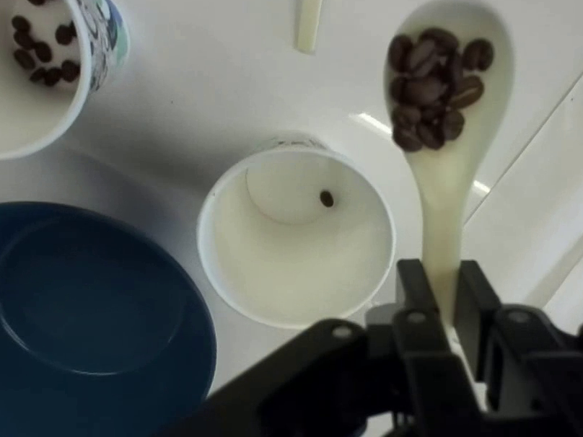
Query: Can you tell if the spot at (214, 204) is closer to the camera than the dark blue bowl at (38, 342)?
Result: Yes.
Query: Which is the more faraway one, the spot at (511, 263) or the spot at (465, 68)?
Result: It's the spot at (511, 263).
Query: Estimate depth: the spot at (560, 315).
Result: Somewhere near 384 millimeters.
Query: Would you say the spot at (225, 357) lies more than 200 millimeters from where the camera is?
Result: Yes.
